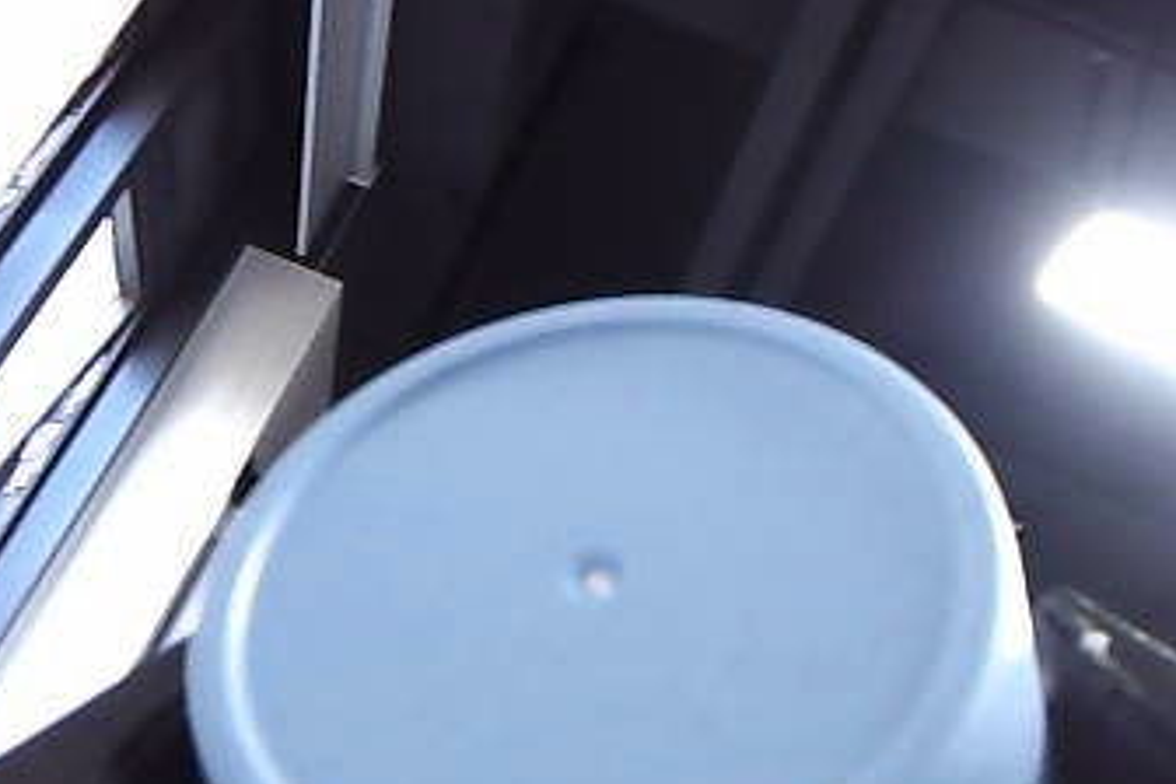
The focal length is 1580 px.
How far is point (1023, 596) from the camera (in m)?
0.104
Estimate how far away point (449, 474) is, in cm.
11.2
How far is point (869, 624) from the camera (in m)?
0.098
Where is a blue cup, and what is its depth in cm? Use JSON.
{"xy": [624, 684], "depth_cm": 9.8}
